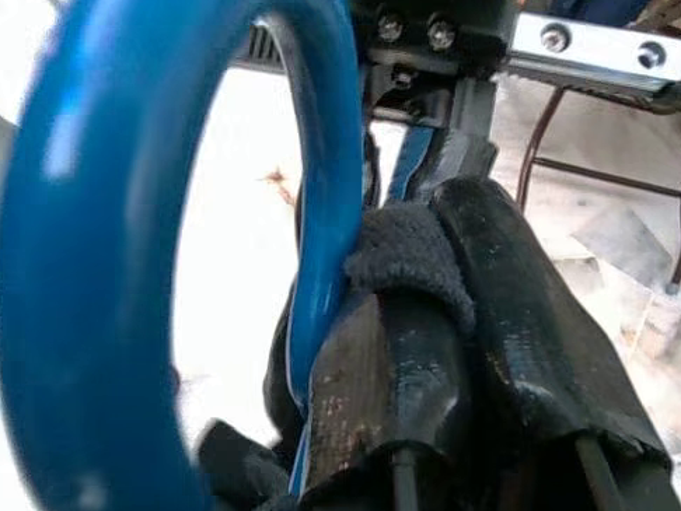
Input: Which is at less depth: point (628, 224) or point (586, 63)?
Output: That's point (586, 63).
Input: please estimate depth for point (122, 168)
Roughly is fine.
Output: Somewhere near 0.06 meters.
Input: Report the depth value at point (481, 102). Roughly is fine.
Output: 0.14 meters or so.
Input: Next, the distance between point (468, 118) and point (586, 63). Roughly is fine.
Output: Somewhere around 0.03 meters.
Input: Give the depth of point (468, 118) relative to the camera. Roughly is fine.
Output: It's roughly 0.14 meters from the lens.
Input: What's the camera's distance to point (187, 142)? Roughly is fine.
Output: Approximately 0.06 meters.
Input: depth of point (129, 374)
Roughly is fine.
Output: Estimated at 0.06 meters.
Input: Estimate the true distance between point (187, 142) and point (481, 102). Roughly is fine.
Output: Roughly 0.10 meters in a straight line.
